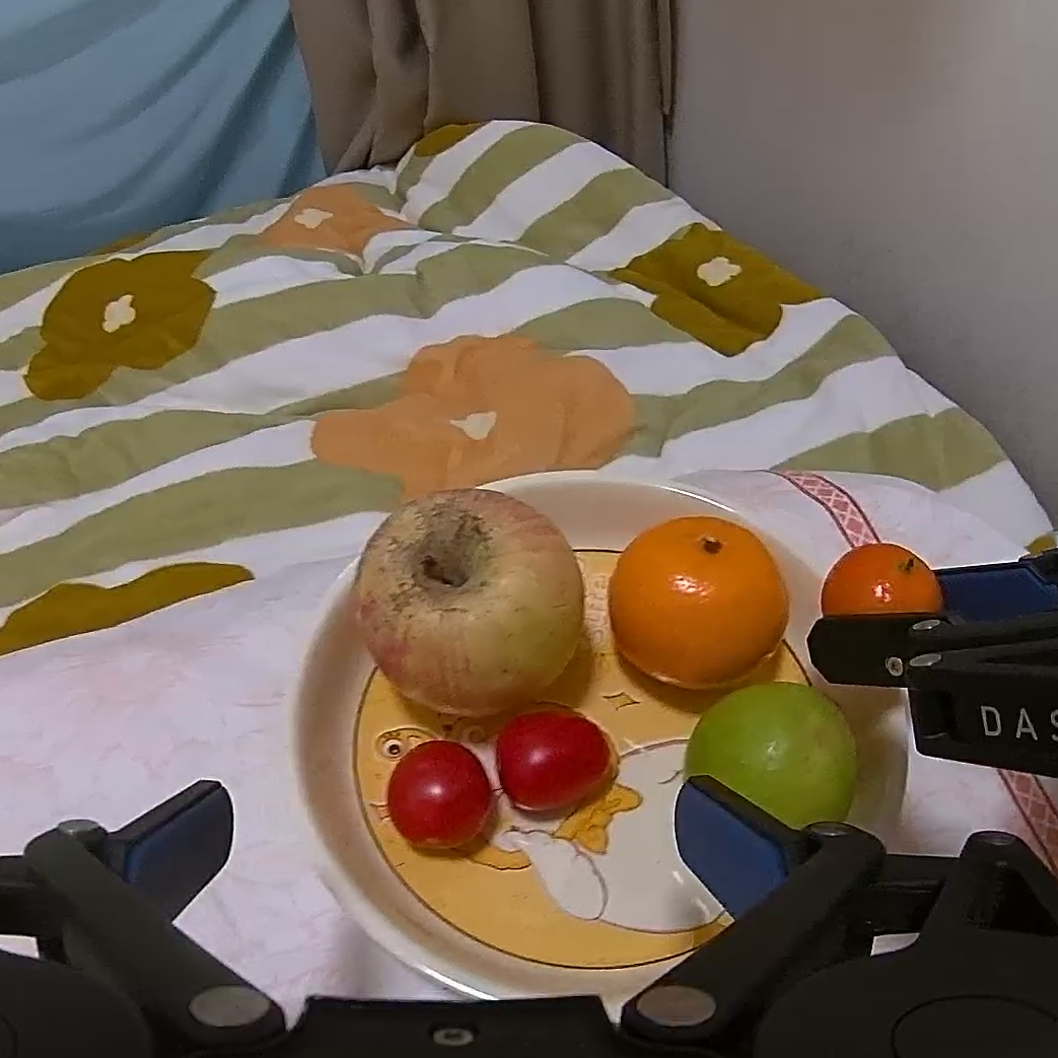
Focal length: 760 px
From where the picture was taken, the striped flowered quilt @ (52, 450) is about 67.0 centimeters away.
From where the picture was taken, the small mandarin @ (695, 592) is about 22.9 centimeters away.
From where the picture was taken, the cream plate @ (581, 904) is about 21.4 centimeters away.
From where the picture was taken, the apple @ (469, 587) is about 21.9 centimeters away.
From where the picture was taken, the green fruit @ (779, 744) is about 19.2 centimeters away.
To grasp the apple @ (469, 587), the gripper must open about 6.9 centimeters.
